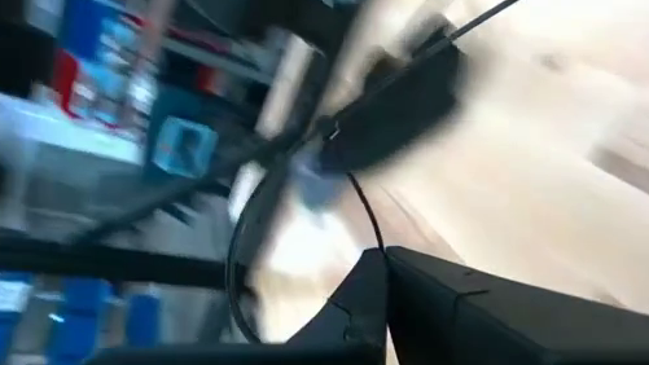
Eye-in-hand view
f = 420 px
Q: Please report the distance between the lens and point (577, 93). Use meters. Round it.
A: 0.22 meters
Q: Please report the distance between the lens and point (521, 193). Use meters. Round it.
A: 0.24 meters
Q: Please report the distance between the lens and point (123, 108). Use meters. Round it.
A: 2.33 meters
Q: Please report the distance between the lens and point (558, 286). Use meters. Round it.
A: 0.21 meters
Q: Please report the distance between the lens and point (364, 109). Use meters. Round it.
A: 0.38 meters
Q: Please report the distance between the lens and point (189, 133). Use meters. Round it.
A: 2.39 meters
